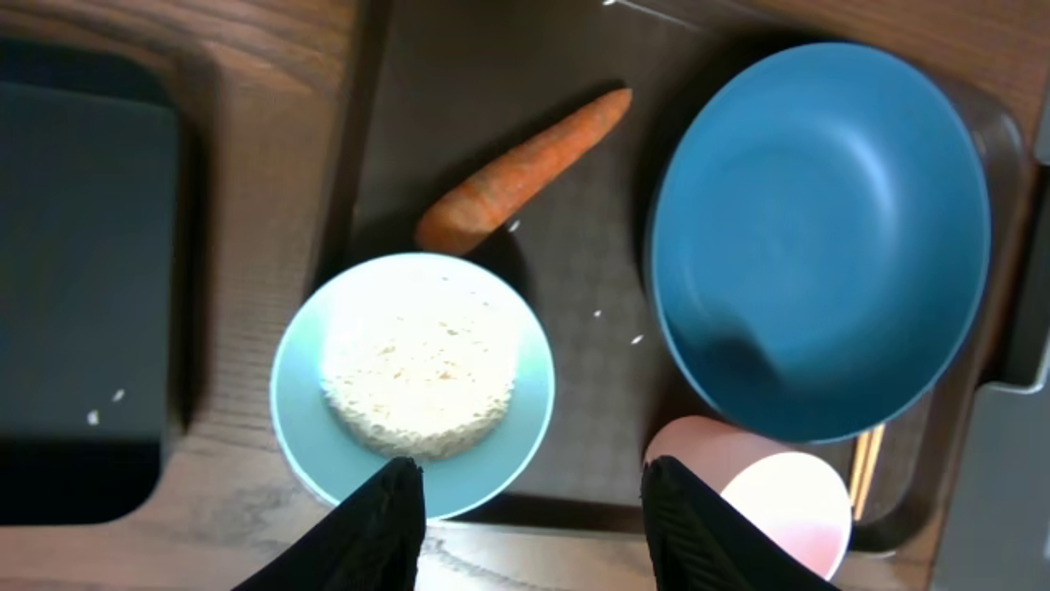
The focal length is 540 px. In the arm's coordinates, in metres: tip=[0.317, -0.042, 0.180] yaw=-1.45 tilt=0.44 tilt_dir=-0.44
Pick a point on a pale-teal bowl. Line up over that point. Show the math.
Pale-teal bowl: pixel (312, 409)
Spot straight below the gripper: (441, 336)
Offset right in the image ≈ -0.060 m
Offset up in the image ≈ -0.032 m
Image right, in the arm's axes = (cos(yaw), sin(yaw)) = (cos(-1.45), sin(-1.45)) = (0.121, -0.993)
Image up, in the arm's axes = (-sin(yaw), cos(yaw)) = (0.993, 0.121)
Move = offset right × image right + offset up × image up = -0.060 × (0.121, -0.993) + (-0.032) × (0.993, 0.121) = (-0.039, 0.056) m
New position = tip + move = (0.317, -0.042) + (-0.039, 0.056) = (0.278, 0.014) m
Distance to move = √((-0.039)² + 0.056²) = 0.068 m
Lined up already (within 0.02 m)? 0.068 ≥ 0.02, so no
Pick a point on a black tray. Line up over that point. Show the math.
Black tray: pixel (99, 409)
Spot straight below the gripper: (441, 336)
Offset right in the image ≈ -0.157 m
Offset up in the image ≈ -0.032 m
Image right, in the arm's axes = (cos(yaw), sin(yaw)) = (cos(-1.45), sin(-1.45)) = (0.121, -0.993)
Image up, in the arm's axes = (-sin(yaw), cos(yaw)) = (0.993, 0.121)
Move = offset right × image right + offset up × image up = -0.157 × (0.121, -0.993) + (-0.032) × (0.993, 0.121) = (-0.051, 0.152) m
New position = tip + move = (0.317, -0.042) + (-0.051, 0.152) = (0.266, 0.110) m
Distance to move = √((-0.051)² + 0.152²) = 0.160 m
Lined up already (within 0.02 m)? 0.160 ≥ 0.02, so no
